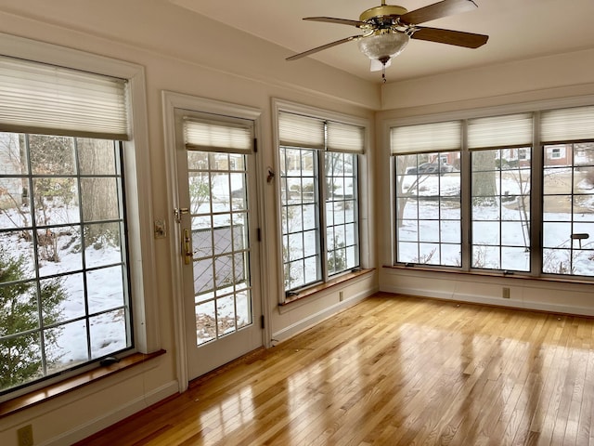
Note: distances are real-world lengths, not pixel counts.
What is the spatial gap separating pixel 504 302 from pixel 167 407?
400 centimetres

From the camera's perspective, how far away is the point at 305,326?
4.67 metres

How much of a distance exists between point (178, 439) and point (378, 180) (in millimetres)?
4241

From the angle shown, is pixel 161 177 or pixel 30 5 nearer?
pixel 30 5

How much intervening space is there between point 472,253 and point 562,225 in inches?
40.1

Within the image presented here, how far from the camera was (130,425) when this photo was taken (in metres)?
2.85

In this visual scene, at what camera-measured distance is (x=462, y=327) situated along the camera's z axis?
4.59 metres

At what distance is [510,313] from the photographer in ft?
16.5

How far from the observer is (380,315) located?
5090mm

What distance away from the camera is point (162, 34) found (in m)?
3.02

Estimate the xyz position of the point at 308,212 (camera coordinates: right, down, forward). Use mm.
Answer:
(127, -117, 4875)

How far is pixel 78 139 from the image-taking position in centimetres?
271

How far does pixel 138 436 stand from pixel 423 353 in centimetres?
241

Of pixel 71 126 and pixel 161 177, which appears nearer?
pixel 71 126

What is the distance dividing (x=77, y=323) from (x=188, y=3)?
2250mm

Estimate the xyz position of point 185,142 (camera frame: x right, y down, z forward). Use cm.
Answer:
(-83, -60, 331)

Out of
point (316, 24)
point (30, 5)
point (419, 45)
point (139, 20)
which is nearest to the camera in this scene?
point (30, 5)

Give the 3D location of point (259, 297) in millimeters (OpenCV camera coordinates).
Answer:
(-343, 682, 4059)

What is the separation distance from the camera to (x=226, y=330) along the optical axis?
3.76m

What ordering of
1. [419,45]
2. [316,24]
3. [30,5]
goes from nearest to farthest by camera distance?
[30,5] → [316,24] → [419,45]

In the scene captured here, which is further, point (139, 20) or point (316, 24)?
point (316, 24)

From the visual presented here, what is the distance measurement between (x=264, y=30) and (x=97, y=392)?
2936 millimetres

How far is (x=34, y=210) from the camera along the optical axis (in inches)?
98.4
